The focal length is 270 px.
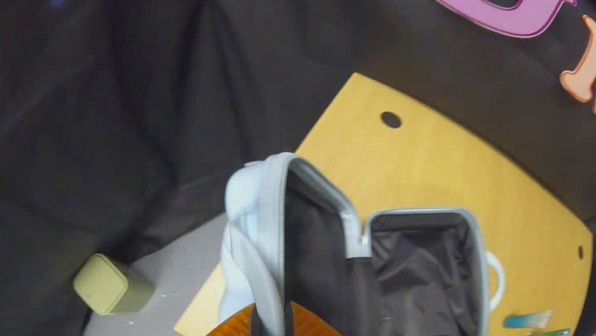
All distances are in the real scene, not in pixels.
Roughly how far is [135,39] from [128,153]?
0.352 m

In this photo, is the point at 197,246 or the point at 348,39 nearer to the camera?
the point at 348,39

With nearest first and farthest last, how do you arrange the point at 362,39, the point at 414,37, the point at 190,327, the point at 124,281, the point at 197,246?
the point at 190,327 → the point at 414,37 → the point at 362,39 → the point at 124,281 → the point at 197,246

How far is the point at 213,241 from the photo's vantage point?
1.088m

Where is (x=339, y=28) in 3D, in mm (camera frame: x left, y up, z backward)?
(-104, 389, -555)

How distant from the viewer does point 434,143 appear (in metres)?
0.547

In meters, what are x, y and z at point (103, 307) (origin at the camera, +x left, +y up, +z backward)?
(0.677, -0.529, -0.605)

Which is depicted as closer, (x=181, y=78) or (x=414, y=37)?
(x=414, y=37)

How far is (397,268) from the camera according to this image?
0.342 metres

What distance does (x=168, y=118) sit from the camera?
0.685 metres

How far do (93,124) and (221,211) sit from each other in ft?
2.603

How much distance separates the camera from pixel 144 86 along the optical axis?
53.3 centimetres

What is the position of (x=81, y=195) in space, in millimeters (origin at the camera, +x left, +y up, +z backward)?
(561, -60, -513)

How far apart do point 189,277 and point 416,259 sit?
3.258ft

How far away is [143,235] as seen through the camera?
0.949 meters

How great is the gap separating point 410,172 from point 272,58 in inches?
21.00

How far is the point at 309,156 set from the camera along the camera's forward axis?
492 mm

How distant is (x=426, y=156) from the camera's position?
52.2 centimetres

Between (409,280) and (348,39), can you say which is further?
(348,39)

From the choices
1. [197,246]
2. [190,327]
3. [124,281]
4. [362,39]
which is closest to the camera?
[190,327]

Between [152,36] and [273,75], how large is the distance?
40.9 centimetres

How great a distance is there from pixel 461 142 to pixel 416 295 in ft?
1.443

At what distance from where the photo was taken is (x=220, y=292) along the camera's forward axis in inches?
12.97
